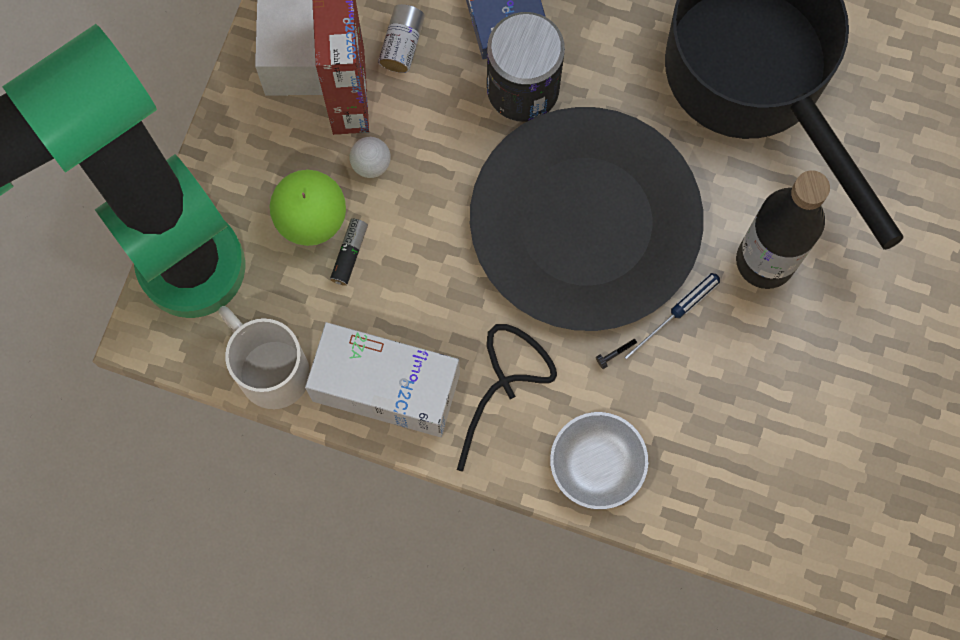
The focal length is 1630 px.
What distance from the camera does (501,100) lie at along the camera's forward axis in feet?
5.30

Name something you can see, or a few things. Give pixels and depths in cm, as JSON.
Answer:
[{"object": "bolt", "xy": [613, 354], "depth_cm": 158.9}, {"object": "bottle", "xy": [783, 232], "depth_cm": 146.4}]

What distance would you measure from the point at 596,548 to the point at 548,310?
2.734 ft

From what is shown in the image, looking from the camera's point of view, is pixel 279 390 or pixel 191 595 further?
pixel 191 595

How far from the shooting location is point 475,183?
1622 mm

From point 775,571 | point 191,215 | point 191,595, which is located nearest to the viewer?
point 191,215

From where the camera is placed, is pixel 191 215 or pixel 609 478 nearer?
pixel 191 215

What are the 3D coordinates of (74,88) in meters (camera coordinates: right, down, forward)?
(-0.305, -0.174, 1.228)

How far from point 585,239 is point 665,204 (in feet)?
0.29

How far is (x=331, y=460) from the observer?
237.9 cm

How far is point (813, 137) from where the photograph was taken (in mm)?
1551

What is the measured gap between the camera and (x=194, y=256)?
150.2 cm

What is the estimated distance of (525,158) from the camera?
64.37 inches

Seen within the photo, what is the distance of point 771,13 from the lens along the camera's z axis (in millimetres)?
1679

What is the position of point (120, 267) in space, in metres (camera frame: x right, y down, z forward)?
(-0.538, -0.079, 2.446)

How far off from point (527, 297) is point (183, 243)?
1.148 feet

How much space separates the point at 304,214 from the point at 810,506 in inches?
22.02

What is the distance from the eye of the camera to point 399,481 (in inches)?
93.38
